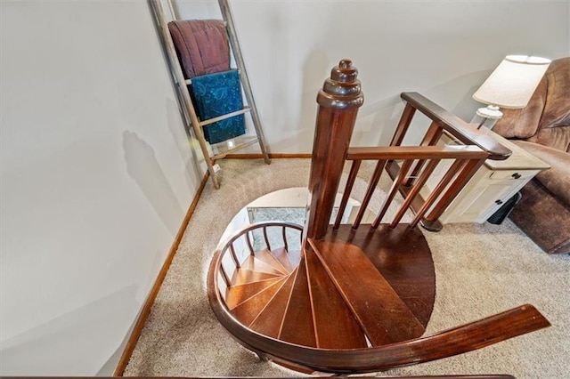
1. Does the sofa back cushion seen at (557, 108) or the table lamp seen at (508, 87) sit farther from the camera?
The sofa back cushion.
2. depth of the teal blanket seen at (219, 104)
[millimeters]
~1910 mm.
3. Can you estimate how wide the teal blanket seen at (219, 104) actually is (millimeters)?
~324 mm.
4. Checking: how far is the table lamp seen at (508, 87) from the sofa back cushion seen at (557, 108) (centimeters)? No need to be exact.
~61 cm.
